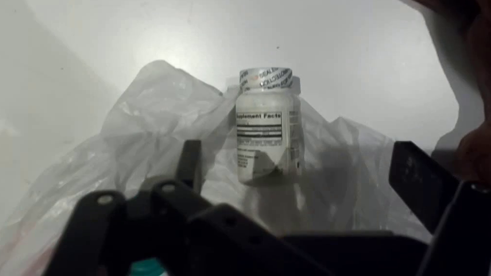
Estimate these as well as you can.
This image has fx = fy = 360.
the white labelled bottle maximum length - 3 inches.
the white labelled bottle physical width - 2 inches.
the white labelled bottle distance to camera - 9 inches.
